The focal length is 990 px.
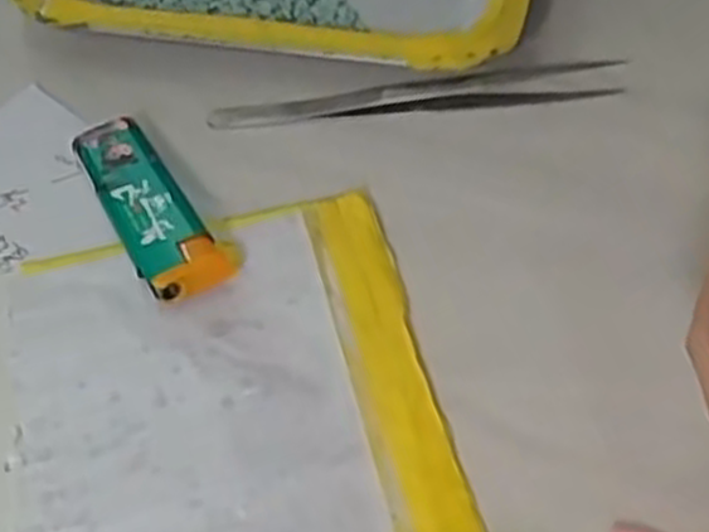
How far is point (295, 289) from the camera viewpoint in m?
0.282

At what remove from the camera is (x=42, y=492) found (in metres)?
0.243

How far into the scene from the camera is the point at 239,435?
251 millimetres

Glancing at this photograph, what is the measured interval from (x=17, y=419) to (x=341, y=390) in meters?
0.086

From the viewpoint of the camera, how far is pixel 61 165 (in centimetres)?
32.0

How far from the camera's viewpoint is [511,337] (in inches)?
10.95

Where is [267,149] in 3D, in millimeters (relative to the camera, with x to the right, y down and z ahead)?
(-29, -39, 327)

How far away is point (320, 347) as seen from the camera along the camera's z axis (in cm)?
27.0

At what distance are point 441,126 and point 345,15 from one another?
6.8cm

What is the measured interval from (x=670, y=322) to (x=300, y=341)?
10.1 cm

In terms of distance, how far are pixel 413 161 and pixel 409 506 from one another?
0.118 metres

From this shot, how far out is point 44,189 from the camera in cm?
31.3

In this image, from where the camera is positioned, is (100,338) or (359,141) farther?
(359,141)

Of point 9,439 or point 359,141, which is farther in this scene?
point 359,141

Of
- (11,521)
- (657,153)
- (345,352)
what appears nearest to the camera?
(11,521)

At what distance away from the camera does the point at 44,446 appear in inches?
9.90

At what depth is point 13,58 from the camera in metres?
0.366

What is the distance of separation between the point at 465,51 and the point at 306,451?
144 millimetres

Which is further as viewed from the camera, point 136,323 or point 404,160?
point 404,160

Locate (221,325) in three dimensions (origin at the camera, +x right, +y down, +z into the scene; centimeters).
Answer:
(-3.7, 1.6, 27.2)

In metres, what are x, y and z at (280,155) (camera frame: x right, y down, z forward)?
(-0.025, -0.037, 0.326)

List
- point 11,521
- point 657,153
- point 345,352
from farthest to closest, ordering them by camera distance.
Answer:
point 657,153, point 345,352, point 11,521

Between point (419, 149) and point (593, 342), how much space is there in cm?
8.5
